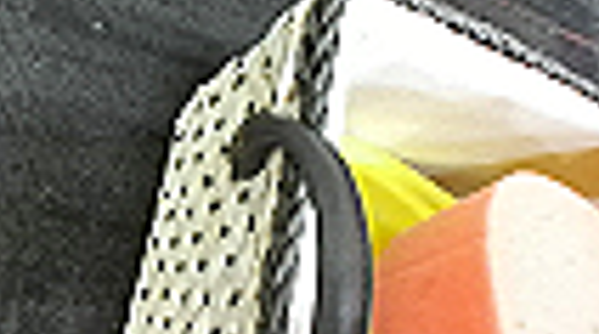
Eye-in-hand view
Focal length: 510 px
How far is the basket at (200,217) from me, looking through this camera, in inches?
9.6 inches

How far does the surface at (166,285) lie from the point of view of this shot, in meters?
0.256 meters

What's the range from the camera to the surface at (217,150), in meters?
0.251 meters

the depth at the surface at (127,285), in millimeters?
302 millimeters

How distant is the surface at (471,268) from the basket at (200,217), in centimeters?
12.5 centimeters

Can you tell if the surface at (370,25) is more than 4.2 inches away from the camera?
yep

